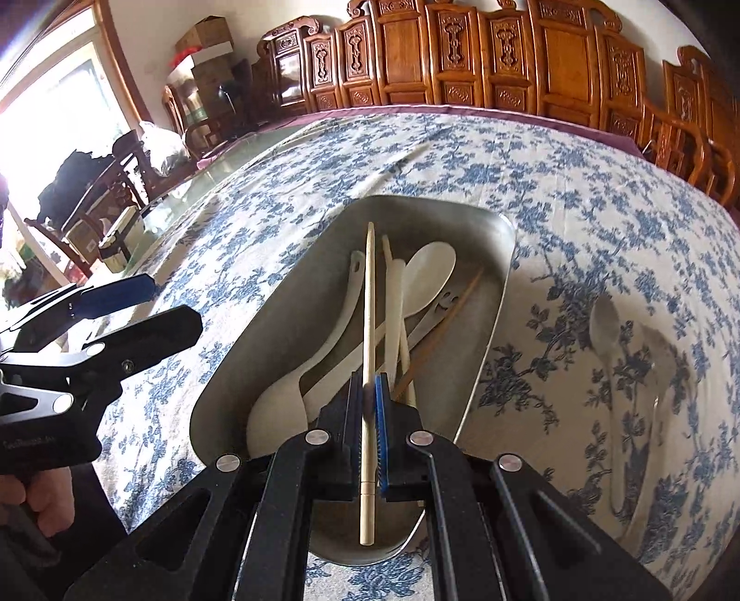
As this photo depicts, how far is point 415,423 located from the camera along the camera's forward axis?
0.301 feet

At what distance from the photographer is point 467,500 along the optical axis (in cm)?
5.4

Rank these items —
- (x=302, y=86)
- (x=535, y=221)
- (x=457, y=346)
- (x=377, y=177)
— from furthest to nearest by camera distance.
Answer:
(x=302, y=86), (x=377, y=177), (x=535, y=221), (x=457, y=346)

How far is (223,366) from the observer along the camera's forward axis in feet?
0.45

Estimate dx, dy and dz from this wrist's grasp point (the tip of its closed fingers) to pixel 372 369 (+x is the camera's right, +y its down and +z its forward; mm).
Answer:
(1, -10, 3)

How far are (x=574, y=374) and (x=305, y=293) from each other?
0.603 feet

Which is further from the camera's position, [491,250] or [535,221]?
[535,221]

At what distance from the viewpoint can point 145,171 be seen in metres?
1.03

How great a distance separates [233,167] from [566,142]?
696mm

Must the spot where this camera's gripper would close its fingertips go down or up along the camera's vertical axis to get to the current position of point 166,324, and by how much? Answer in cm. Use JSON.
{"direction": "up", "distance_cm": 3.2}

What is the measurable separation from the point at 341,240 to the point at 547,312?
159 mm

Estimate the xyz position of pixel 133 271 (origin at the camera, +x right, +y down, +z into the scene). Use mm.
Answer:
(-407, -70, 365)

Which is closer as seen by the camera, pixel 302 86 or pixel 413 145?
pixel 413 145

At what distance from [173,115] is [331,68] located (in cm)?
109.9

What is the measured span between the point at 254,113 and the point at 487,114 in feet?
4.66

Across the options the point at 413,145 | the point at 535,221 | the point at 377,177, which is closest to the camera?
the point at 535,221

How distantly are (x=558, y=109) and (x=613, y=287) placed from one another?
1.06 m

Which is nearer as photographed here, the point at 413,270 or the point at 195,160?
the point at 413,270

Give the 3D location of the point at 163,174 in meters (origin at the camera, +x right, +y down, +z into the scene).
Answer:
(-1.233, -0.830, 1.229)

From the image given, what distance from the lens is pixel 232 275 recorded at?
0.903 feet

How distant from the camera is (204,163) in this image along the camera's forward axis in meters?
1.21

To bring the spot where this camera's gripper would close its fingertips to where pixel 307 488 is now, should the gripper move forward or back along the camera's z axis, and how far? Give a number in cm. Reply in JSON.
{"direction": "back", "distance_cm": 6.9}

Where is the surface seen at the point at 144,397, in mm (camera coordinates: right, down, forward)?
(-212, 81, 200)

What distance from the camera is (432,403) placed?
0.16 m

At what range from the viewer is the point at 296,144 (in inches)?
20.50

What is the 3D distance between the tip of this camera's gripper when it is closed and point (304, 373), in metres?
0.05

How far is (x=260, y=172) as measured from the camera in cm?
46.2
